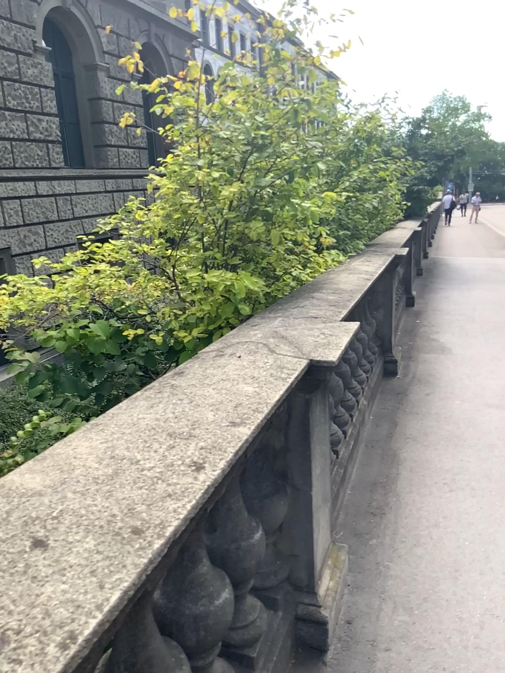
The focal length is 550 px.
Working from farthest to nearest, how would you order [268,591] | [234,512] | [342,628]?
[342,628], [268,591], [234,512]

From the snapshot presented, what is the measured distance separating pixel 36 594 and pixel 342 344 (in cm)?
129

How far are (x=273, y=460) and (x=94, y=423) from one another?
0.76 meters

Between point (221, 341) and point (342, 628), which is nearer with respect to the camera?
point (221, 341)

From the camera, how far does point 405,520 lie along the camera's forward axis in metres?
2.61

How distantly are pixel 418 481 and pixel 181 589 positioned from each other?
2.02 meters

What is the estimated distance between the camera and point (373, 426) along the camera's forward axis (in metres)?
3.72

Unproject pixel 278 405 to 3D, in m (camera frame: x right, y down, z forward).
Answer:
(0.09, 0.24, 1.75)

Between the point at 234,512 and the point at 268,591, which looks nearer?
the point at 234,512

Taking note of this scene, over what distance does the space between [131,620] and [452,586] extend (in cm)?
159

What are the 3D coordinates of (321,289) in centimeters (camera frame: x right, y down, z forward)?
(33, -19, 266)

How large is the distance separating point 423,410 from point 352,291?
5.63 feet

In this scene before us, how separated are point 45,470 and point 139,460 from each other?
0.15 meters

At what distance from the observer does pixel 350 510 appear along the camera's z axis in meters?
2.73

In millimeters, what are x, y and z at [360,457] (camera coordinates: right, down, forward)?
(641, 756, 3260)

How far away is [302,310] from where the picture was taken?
2.20m

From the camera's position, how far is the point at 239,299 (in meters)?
2.50

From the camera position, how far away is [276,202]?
2.60m

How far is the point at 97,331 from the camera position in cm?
278

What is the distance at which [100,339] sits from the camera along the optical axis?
9.13 ft

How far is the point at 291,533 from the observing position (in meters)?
1.89

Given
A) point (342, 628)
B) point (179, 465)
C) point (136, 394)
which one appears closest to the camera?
point (179, 465)
